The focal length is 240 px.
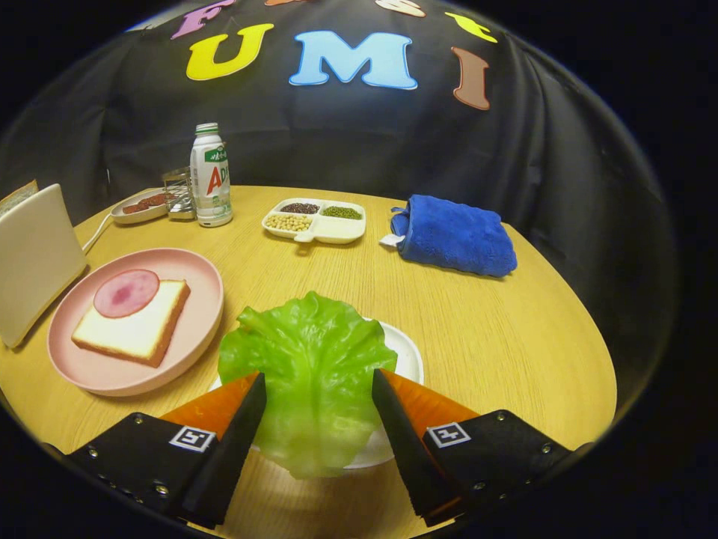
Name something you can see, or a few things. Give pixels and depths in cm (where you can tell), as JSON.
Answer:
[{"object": "table", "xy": [492, 337], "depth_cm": 23.6}, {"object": "leafy greens", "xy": [314, 373], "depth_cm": 13.2}, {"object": "round pink plate", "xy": [187, 329], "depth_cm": 18.0}, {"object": "clear ribbed glass", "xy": [179, 194]}, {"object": "cream toaster", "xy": [25, 261]}, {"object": "white divided dish", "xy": [317, 221], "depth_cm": 40.1}]

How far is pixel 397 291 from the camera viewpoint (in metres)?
0.291

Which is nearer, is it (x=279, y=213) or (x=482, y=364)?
(x=482, y=364)

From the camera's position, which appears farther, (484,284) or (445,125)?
(445,125)

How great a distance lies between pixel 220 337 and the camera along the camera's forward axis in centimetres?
19.0

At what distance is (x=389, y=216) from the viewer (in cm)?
49.3

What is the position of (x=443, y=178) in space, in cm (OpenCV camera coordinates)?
(26.8, -31.6, 67.3)

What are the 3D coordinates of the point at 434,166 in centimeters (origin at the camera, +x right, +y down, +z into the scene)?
(23.8, -35.1, 65.3)

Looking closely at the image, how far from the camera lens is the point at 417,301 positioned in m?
0.278

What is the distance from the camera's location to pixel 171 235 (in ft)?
1.169

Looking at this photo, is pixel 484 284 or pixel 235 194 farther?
pixel 235 194

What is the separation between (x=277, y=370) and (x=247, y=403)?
4.3 cm

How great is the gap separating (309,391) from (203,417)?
6.6 centimetres

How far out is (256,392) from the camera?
4.14 inches

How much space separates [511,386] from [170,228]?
60.5 centimetres

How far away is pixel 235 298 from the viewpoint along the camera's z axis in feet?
0.802

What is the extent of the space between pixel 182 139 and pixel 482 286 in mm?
959

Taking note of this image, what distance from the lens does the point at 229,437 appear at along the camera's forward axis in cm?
6.2
